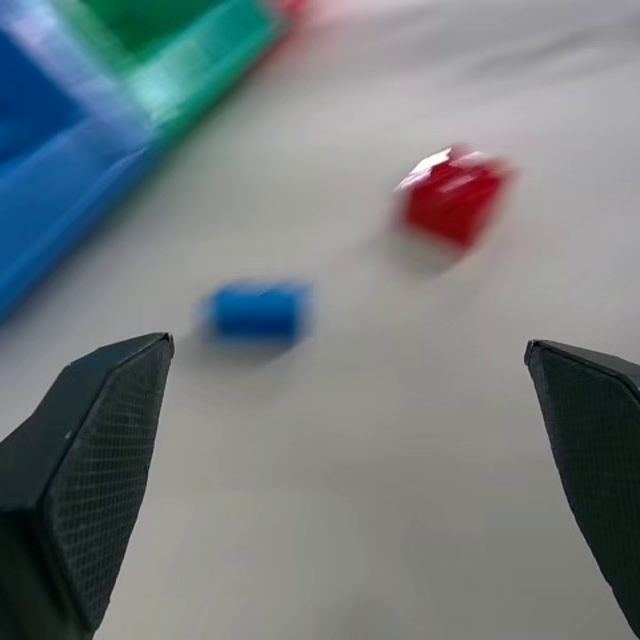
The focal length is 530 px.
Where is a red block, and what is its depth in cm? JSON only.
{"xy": [454, 190], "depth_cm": 20.2}
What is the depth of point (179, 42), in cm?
23.9
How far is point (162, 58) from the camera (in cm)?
22.9
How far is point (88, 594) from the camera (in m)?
0.065
